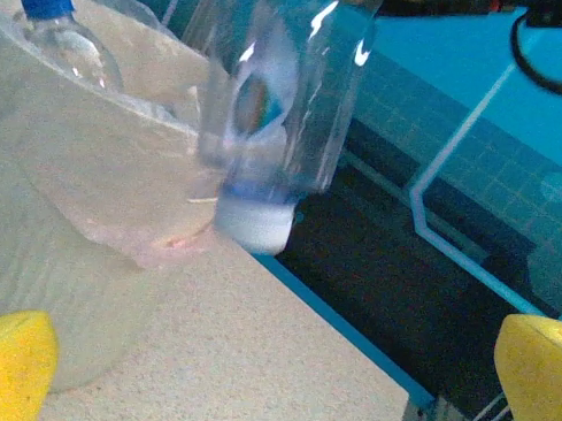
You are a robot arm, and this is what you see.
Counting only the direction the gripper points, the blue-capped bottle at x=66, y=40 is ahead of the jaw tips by 23.8 cm.
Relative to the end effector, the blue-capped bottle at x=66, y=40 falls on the left.
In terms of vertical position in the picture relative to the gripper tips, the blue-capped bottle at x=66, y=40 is further up.
